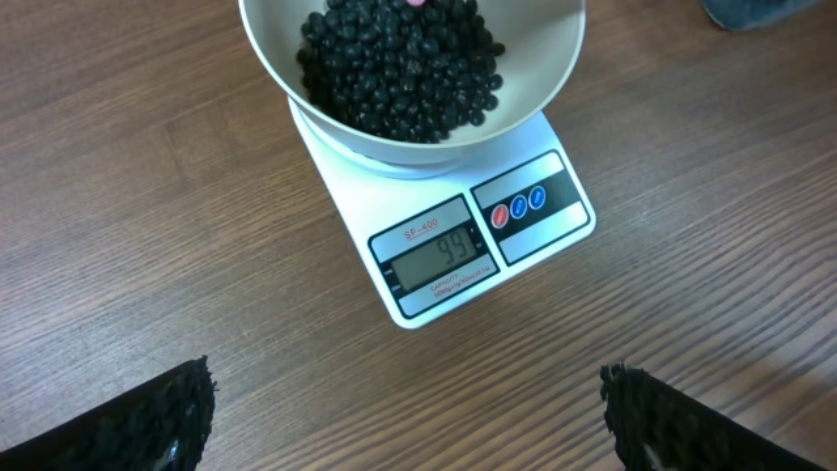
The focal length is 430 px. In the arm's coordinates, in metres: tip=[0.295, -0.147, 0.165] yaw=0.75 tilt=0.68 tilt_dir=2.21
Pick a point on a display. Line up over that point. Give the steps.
Display: at (446, 253)
Spot straight below the gripper: (392, 350)
Error right in the image ≈ 0.032 m
Error up in the image ≈ 0.059 m
Image right, in the arm's axes = (cos(yaw), sin(yaw)) = (cos(0.75), sin(0.75)) = (0.732, 0.682)
Image up, in the arm's axes = (-sin(yaw), cos(yaw)) = (-0.682, 0.732)
Move = error right * image right + error up * image up = 0.032 * (0.732, 0.682) + 0.059 * (-0.682, 0.732) = (-0.017, 0.065) m
Target = tip + move = (0.295, -0.147) + (-0.017, 0.065) = (0.278, -0.082) m
Distance to move = sqrt((-0.017)^2 + 0.065^2) = 0.067 m
Lined up to begin with (within 0.02 m)? 0.067 >= 0.02, so no
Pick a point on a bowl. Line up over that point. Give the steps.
Bowl: at (536, 25)
Spot straight below the gripper: (392, 350)
Error right in the image ≈ 0.077 m
Error up in the image ≈ 0.185 m
Image right, in the arm's axes = (cos(yaw), sin(yaw)) = (cos(0.75), sin(0.75)) = (0.732, 0.682)
Image up, in the arm's axes = (-sin(yaw), cos(yaw)) = (-0.682, 0.732)
Move = error right * image right + error up * image up = 0.077 * (0.732, 0.682) + 0.185 * (-0.682, 0.732) = (-0.070, 0.188) m
Target = tip + move = (0.295, -0.147) + (-0.070, 0.188) = (0.225, 0.041) m
Distance to move = sqrt((-0.070)^2 + 0.188^2) = 0.201 m
Lined up to begin with (within 0.02 m)? 0.201 >= 0.02, so no
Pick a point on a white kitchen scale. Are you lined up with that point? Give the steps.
White kitchen scale: at (454, 224)
Spot straight below the gripper: (392, 350)
Error right in the image ≈ 0.036 m
Error up in the image ≈ 0.077 m
Image right, in the arm's axes = (cos(yaw), sin(yaw)) = (cos(0.75), sin(0.75)) = (0.732, 0.682)
Image up, in the arm's axes = (-sin(yaw), cos(yaw)) = (-0.682, 0.732)
Move = error right * image right + error up * image up = 0.036 * (0.732, 0.682) + 0.077 * (-0.682, 0.732) = (-0.026, 0.081) m
Target = tip + move = (0.295, -0.147) + (-0.026, 0.081) = (0.269, -0.066) m
Distance to move = sqrt((-0.026)^2 + 0.081^2) = 0.085 m
Lined up (within 0.02 m)? 0.085 >= 0.02, so no
